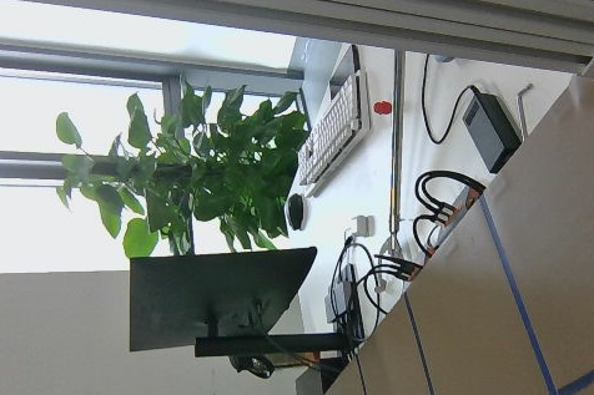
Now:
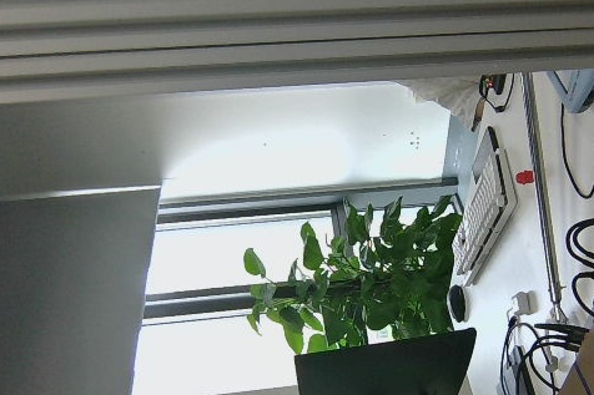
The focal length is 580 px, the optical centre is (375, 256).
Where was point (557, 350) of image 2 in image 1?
[387, 276]
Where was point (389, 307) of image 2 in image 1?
[220, 199]
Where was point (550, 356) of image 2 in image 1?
[380, 280]
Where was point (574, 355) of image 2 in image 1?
[402, 283]
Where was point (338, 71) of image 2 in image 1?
[245, 19]
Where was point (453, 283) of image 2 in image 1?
[293, 191]
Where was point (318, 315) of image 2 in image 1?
[141, 198]
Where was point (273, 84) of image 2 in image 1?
[174, 18]
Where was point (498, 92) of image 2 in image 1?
hidden
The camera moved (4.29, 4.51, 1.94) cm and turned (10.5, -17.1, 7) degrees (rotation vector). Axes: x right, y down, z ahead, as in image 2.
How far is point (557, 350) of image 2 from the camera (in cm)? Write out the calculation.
Match in image 1: (387, 276)
Lens distortion: small
Without the rotation = (387, 276) rotated by (-10.5, 17.1, -7) degrees = (579, 376)
Shift in y = 376 - 350 = 26 px
Pixels from centre = 376 - 256 = 120 px
Depth = (focal length * move down - pixels from centre * move ahead) / shift = (580 * 4.51 - 120 * 1.94) / 26 = (2615.8 - 232.8) / 26 = 2383 / 26 = 91.7 cm
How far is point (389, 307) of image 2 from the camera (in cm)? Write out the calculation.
Match in image 1: (220, 199)
Lens distortion: small
Without the rotation = (220, 199) rotated by (-10.5, 17.1, -7) degrees = (398, 315)
Shift in x = 398 - 389 = 9 px, too small to triangulate
Depth ≈ 304.8 cm
